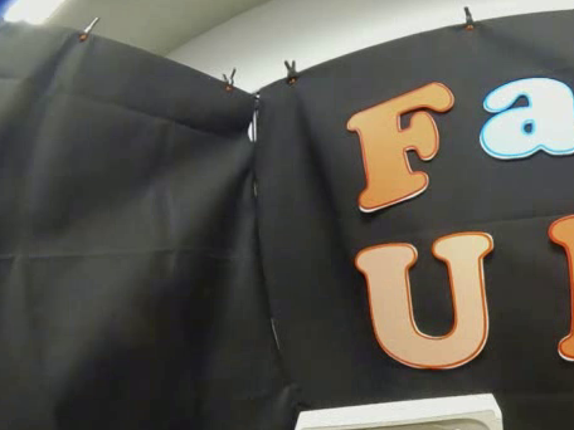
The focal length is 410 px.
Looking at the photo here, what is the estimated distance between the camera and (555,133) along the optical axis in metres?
0.701

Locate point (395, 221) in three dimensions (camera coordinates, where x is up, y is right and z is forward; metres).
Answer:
(-0.018, 0.250, 0.907)

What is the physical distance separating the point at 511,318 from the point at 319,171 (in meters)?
0.680

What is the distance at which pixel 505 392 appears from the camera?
2.066ft

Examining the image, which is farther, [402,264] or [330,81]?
[330,81]

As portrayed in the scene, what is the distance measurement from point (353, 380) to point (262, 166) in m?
0.756

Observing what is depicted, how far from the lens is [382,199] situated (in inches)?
37.29

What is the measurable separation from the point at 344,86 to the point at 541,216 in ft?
2.421

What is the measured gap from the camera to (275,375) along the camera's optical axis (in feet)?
3.344

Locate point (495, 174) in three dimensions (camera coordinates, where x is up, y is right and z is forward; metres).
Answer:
(0.113, 0.424, 0.768)

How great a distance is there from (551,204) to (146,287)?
2.837 ft

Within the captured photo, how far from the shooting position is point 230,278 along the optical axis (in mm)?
1045

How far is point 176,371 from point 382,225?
1.969ft

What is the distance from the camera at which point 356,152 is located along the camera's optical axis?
3.421ft

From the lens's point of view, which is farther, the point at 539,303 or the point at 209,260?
the point at 209,260

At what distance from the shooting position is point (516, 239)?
2.284 ft

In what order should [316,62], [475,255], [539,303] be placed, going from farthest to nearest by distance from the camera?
[316,62], [475,255], [539,303]

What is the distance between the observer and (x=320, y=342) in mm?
999

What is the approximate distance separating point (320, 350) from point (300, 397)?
17.4 centimetres

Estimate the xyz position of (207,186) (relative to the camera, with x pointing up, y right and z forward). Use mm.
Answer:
(95, -226, 1110)

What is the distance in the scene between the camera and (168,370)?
80.0cm

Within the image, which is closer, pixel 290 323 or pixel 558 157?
pixel 558 157

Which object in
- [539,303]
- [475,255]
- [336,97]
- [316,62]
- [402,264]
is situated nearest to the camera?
[539,303]
